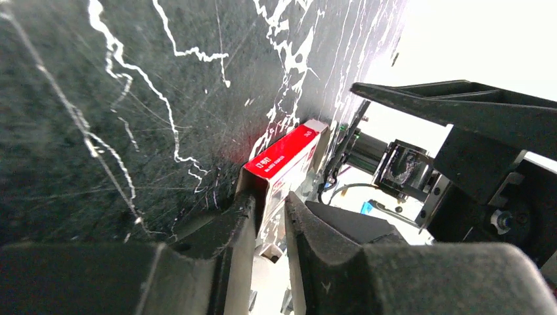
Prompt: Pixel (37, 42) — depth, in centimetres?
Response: The depth is 4.0 cm.

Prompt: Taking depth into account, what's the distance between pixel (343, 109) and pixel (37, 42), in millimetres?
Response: My estimate is 305 mm.

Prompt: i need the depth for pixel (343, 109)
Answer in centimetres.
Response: 32.0 cm, roughly.

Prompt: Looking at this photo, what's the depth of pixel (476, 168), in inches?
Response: I'd estimate 6.6 in.

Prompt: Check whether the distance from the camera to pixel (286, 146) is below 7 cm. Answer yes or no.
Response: No

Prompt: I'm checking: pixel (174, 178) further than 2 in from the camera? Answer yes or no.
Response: Yes

